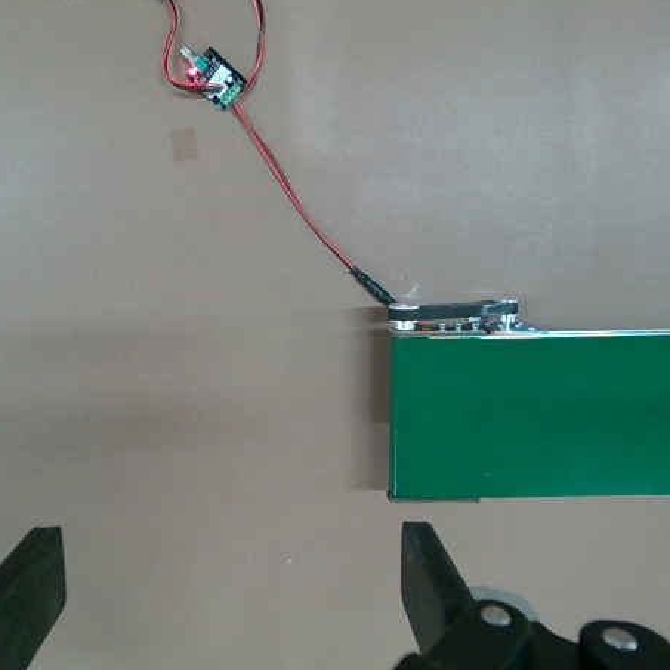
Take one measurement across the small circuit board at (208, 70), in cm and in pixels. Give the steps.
Real size: about 6.6 cm
Endpoints: (186, 48), (236, 98)
Apparent size = sqrt((236 - 186)^2 + (98 - 48)^2) = 71 px
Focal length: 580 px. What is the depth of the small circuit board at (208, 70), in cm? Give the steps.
Distance from the camera = focal length * real size / apparent size = 580 * 6.6 / 71 = 53.9 cm
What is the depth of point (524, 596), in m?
0.603
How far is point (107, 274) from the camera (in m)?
0.563
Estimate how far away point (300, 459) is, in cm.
58.7
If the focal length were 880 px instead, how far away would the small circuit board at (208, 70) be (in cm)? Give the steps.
Distance from the camera = focal length * real size / apparent size = 880 * 6.6 / 71 = 81.8 cm
